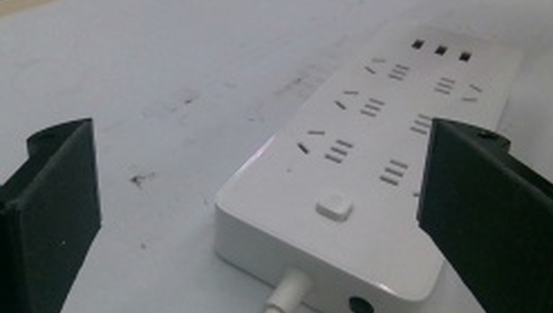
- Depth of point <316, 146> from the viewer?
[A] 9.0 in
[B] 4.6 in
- A
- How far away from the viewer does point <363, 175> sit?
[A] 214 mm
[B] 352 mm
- A
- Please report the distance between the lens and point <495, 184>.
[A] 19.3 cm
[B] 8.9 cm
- B
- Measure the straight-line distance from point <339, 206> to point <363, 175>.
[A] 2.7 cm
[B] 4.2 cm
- A
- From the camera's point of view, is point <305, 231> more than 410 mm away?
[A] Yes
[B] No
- B
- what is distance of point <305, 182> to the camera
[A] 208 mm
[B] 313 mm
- A
